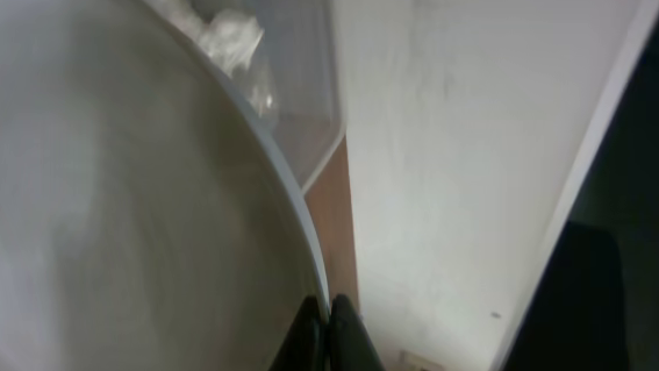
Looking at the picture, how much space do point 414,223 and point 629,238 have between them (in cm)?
84.5

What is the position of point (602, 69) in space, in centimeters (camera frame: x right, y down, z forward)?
(32.7, -13.9, 44.4)

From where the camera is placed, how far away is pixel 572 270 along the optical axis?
111.0cm

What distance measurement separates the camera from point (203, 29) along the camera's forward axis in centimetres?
29.0

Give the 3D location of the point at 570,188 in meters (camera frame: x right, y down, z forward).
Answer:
(0.361, 0.005, 0.560)

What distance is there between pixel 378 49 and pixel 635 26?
11.96 inches

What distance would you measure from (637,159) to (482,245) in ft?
2.610

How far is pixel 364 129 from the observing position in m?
0.662

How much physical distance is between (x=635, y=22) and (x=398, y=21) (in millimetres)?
268

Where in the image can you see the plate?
(110, 205)

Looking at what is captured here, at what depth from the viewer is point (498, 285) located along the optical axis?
2.509 ft

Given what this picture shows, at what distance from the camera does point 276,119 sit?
0.445 metres

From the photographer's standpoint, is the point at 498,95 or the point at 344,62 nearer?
the point at 498,95

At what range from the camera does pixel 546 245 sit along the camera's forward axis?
0.647 meters

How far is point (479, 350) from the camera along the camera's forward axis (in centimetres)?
94.9

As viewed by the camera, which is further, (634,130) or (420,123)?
(634,130)

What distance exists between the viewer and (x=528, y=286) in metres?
0.728

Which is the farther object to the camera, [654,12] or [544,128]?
[544,128]
